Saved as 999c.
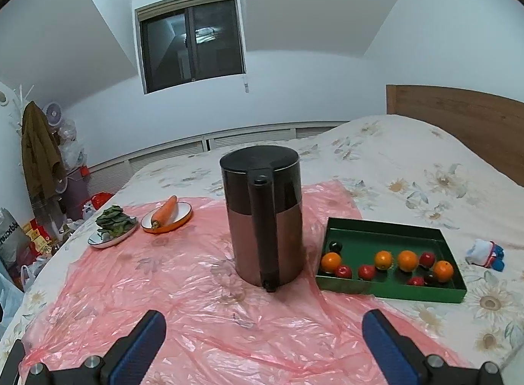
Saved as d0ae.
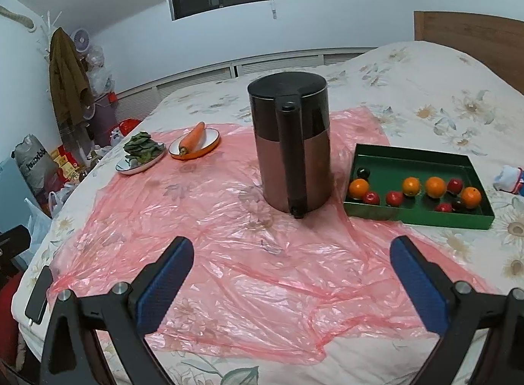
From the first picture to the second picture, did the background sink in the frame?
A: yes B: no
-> B
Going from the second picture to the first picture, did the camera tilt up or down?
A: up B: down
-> A
